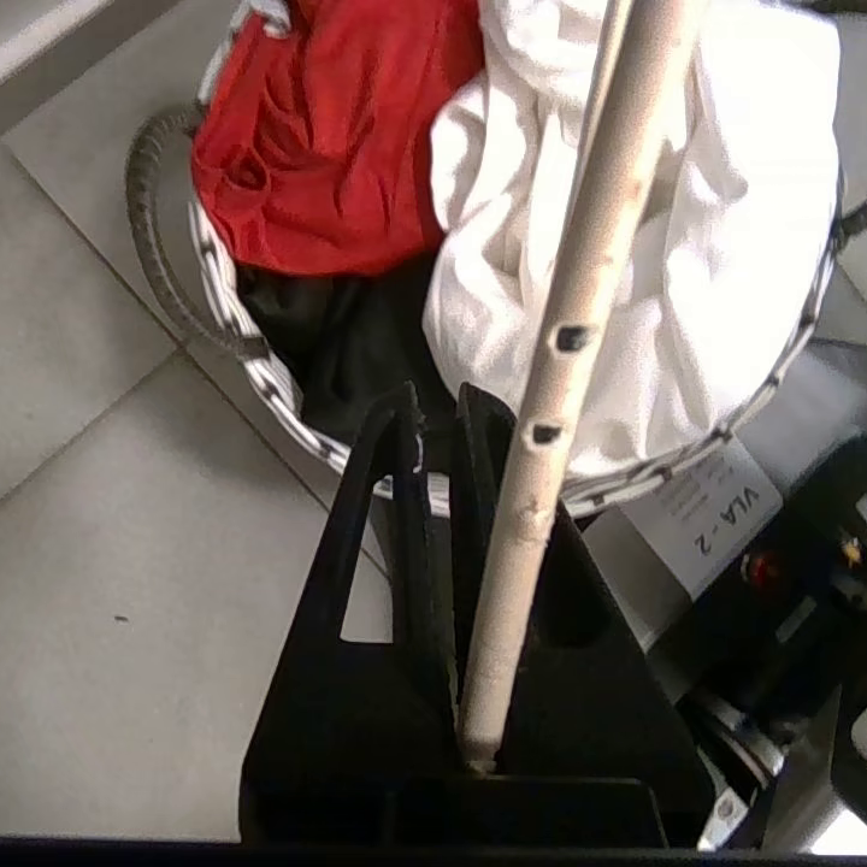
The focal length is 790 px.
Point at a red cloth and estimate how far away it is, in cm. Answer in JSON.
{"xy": [335, 92], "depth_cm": 37.0}
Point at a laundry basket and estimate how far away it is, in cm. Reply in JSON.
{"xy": [228, 326], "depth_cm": 39.9}
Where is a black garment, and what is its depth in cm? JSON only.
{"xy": [341, 323], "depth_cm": 42.1}
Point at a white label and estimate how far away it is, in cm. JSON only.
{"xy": [699, 519], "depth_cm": 54.5}
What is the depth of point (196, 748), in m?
0.73
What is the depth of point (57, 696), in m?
0.70
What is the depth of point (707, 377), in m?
0.37
